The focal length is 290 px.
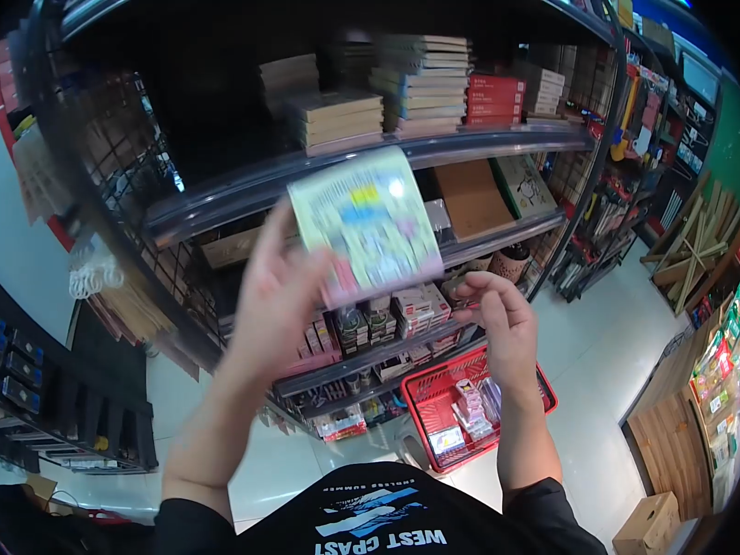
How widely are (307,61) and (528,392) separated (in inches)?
22.86

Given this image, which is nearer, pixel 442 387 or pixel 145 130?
pixel 145 130

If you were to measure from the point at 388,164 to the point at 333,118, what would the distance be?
0.445ft

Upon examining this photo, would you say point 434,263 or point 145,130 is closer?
point 434,263

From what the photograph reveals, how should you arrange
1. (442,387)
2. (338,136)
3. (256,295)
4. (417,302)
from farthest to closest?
1. (442,387)
2. (417,302)
3. (338,136)
4. (256,295)

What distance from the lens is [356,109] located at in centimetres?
30.0

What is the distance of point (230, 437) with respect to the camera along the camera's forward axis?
23.8cm

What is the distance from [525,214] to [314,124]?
54.8 centimetres

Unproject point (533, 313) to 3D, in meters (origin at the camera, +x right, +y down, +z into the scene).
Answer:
(0.174, 0.037, 0.264)

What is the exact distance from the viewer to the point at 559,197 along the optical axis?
646 mm

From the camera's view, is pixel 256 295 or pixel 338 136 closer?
pixel 256 295

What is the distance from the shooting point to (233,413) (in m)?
0.226

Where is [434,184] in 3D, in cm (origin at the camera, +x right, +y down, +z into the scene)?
(13.2, -18.6, 54.3)

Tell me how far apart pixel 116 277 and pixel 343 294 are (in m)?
0.271

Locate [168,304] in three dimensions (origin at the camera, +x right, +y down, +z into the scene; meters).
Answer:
(-0.278, 0.036, 0.322)

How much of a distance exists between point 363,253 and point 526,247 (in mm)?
797

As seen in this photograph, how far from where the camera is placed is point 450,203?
0.550m

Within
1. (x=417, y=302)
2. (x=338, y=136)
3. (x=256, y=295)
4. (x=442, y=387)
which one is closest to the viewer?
(x=256, y=295)

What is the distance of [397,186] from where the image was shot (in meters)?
0.218

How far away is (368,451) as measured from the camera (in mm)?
1276

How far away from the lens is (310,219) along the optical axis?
230 mm

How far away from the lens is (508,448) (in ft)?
0.977

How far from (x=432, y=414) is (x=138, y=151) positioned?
43.84 inches
